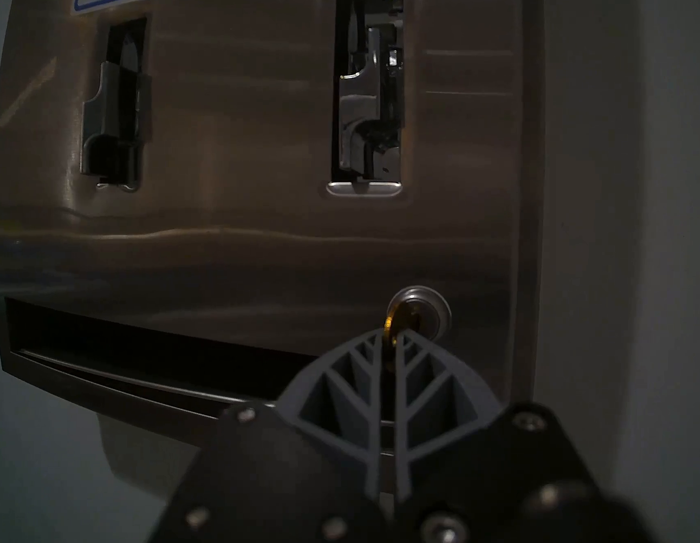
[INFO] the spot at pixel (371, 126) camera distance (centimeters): 15.0
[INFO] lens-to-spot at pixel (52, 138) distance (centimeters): 19.9
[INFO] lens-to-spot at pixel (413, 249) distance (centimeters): 15.2
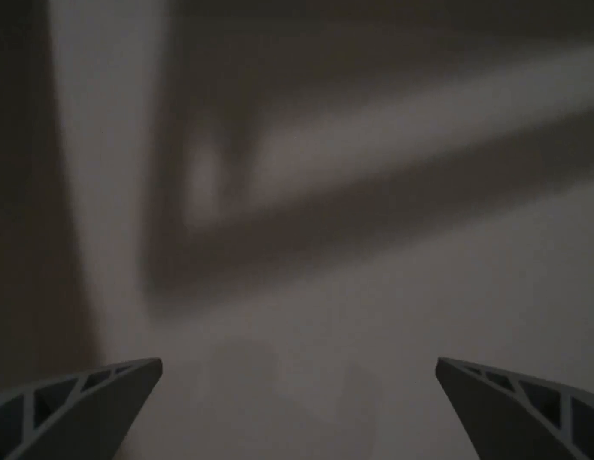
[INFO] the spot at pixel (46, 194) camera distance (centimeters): 17.4
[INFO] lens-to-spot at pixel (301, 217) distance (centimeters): 19.6
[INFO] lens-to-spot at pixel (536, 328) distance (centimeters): 24.6
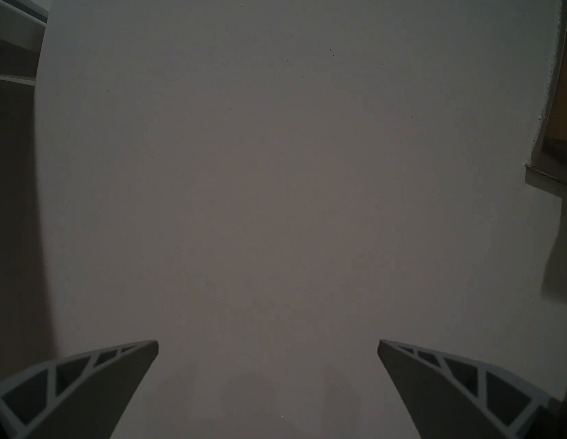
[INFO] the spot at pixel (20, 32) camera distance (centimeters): 14.0
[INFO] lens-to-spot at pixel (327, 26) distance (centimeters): 17.0
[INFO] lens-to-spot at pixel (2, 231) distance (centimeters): 19.9
